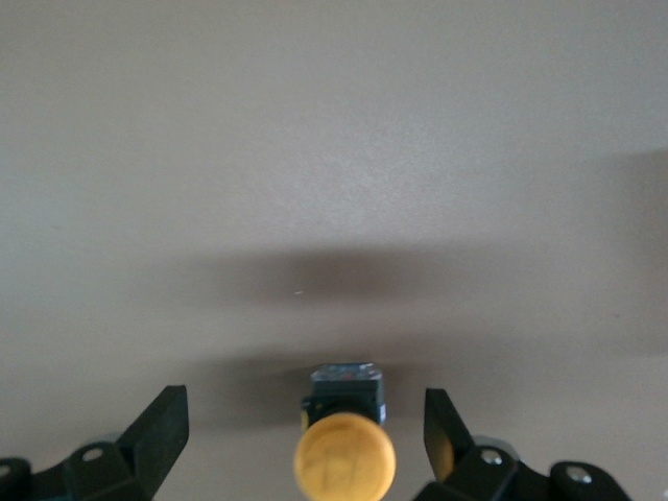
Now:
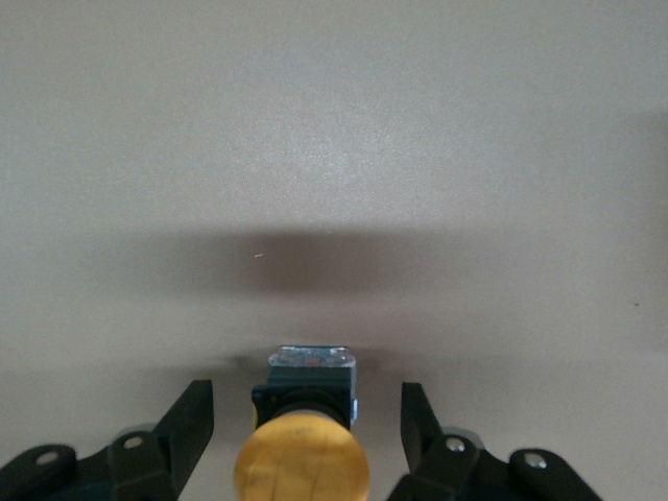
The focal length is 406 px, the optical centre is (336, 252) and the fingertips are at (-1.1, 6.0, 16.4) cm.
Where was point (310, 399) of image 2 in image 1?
[347, 404]
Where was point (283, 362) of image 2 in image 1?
[323, 377]
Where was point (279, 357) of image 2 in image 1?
[320, 373]
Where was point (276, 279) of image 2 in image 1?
[308, 290]
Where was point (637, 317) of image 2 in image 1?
[618, 327]
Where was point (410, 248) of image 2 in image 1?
[422, 264]
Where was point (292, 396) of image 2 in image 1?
[333, 403]
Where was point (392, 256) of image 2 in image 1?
[408, 270]
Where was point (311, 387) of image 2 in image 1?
[347, 396]
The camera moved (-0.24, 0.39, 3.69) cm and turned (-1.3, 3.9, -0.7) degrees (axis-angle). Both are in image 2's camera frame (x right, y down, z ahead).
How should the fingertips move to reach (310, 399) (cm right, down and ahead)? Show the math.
Match in image 1: (347, 404)
Lens distortion: small
Corrected for the turn = (347, 404) rotated by (1.3, -3.9, 0.7) degrees = (318, 394)
Parallax in x = 318 - 310 = 8 px, too small to triangulate
Depth ≈ 14.2 cm
Right of the camera = (x - centre x) × depth / focal length = (310 - 336) × 14.2 / 406 = -0.9 cm
Down from the camera = (y - centre y) × depth / focal length = (399 - 252) × 14.2 / 406 = 5.1 cm
Offset = (right, down, depth) - fingertips = (-0.9, 5.1, 14.2) - (-1.1, 6.0, 16.4) = (0.2, -0.9, -2.2) cm
Between the fingers? maybe
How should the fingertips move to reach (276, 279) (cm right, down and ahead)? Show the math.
Match in image 1: (308, 290)
Lens distortion: small
Corrected for the turn = (308, 290) rotated by (1.3, -3.9, 0.7) degrees = (280, 280)
Parallax in x = 280 - 276 = 4 px, too small to triangulate
Depth ≈ 18.7 cm
Right of the camera = (x - centre x) × depth / focal length = (276 - 336) × 18.7 / 406 = -2.8 cm
Down from the camera = (y - centre y) × depth / focal length = (279 - 252) × 18.7 / 406 = 1.2 cm
Offset = (right, down, depth) - fingertips = (-2.8, 1.2, 18.7) - (-1.1, 6.0, 16.4) = (-1.7, -4.8, 2.3) cm
Between the fingers? no
